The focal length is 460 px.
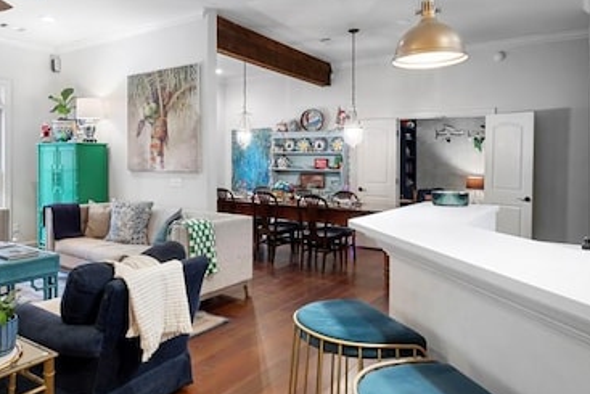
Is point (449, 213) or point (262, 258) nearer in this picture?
point (449, 213)

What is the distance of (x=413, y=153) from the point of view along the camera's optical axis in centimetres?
810

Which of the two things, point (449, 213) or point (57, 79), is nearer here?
point (449, 213)

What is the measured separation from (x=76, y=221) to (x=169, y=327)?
9.97 feet

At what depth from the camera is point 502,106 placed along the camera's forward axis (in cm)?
643

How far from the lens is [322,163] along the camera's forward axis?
25.9ft

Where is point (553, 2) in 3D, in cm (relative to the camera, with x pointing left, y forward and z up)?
(-258, 480, 198)

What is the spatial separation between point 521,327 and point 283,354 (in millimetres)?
2179

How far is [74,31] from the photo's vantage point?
5.45 m

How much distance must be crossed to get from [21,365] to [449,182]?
26.4 ft

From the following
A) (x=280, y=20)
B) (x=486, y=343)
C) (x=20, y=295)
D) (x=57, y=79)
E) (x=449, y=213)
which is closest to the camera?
(x=486, y=343)

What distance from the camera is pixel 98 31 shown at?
5.48 metres

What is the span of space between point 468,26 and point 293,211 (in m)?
3.10

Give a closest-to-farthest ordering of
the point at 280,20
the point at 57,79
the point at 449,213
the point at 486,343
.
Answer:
the point at 486,343 → the point at 449,213 → the point at 280,20 → the point at 57,79

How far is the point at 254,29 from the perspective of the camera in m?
5.55

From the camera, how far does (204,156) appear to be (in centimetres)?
503

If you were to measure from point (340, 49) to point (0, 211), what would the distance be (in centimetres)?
485

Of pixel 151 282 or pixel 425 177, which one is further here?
pixel 425 177

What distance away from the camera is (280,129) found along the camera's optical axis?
8.15 m

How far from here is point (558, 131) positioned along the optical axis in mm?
6148

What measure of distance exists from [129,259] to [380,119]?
547cm

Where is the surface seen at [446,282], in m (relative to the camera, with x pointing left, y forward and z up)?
(-0.53, 1.76, -0.29)

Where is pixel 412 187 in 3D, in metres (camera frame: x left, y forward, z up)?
(-1.93, 8.06, 0.20)
